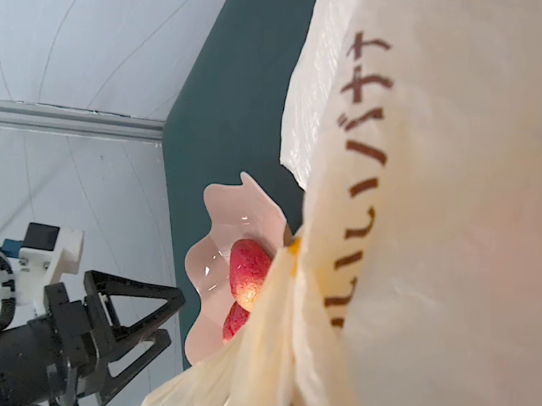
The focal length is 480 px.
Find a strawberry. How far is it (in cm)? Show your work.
Location: (251, 261)
Edges: (234, 298), (256, 242)
Span in pixels = sqrt((256 - 234)**2 + (298 - 242)**2) = 60 px
Real span ~ 6.0 cm
Distance = focal length * real span / span in pixels = 480 * 6.0 / 60 = 48.0 cm
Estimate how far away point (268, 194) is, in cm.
53.4
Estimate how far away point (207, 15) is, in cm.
70.5
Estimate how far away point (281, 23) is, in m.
0.519
